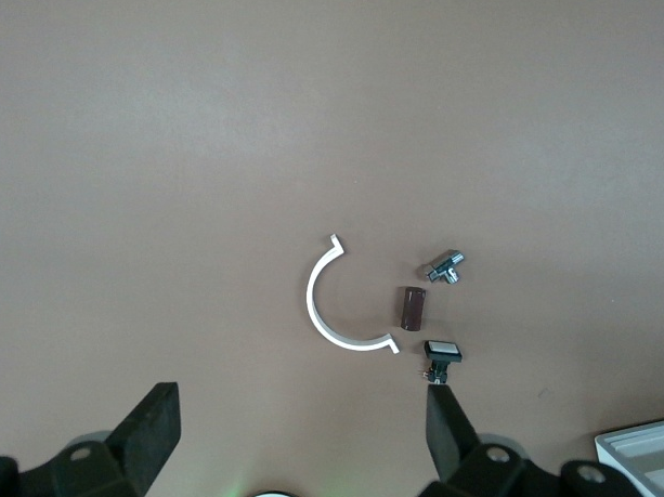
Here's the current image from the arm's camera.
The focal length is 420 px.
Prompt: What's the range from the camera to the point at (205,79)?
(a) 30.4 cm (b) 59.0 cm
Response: (b) 59.0 cm

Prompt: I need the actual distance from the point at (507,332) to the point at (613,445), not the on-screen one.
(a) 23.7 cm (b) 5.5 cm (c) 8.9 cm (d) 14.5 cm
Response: (a) 23.7 cm

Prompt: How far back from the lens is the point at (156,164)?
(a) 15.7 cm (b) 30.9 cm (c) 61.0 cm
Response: (c) 61.0 cm

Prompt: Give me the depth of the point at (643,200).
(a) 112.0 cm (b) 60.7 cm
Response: (b) 60.7 cm

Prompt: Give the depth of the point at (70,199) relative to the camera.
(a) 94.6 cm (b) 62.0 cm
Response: (b) 62.0 cm

